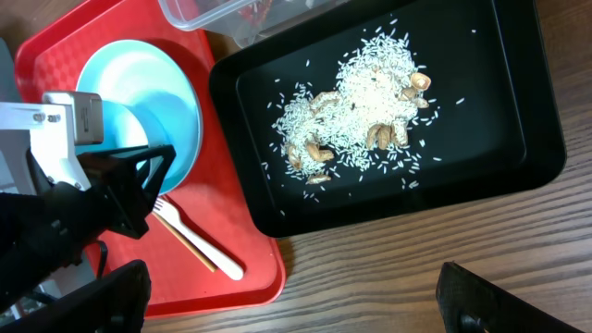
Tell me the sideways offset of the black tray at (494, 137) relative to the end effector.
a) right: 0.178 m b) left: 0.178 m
a
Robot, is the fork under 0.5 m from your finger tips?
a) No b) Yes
b
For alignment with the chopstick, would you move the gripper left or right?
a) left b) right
a
